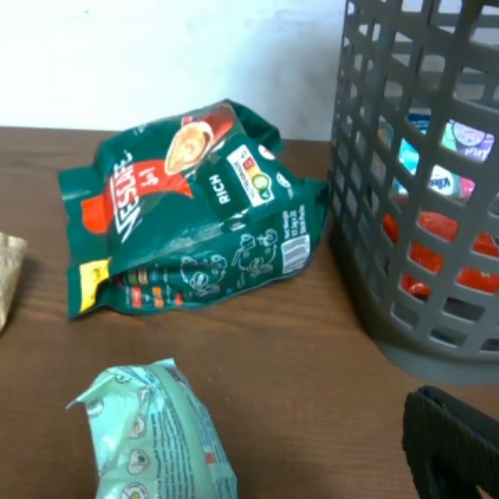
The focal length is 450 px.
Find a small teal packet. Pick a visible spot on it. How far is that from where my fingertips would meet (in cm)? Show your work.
Where the fingertips would meet: pixel (180, 409), depth ≈ 9.5 cm
Small teal packet: pixel (161, 459), depth ≈ 20.1 cm
Forward = object depth − fingertip depth = 20.1 − 9.5 = 10.6 cm
Right of the fingertips ≈ -0.9 cm
Down from the fingertips ≈ 6.0 cm
Straight-line distance = √(forward² + right² + down²) = √(10.6² + (-0.9)² + 6.0²) = 12.2 cm
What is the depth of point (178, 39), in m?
0.542
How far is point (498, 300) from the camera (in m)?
0.228
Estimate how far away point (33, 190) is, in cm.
48.1
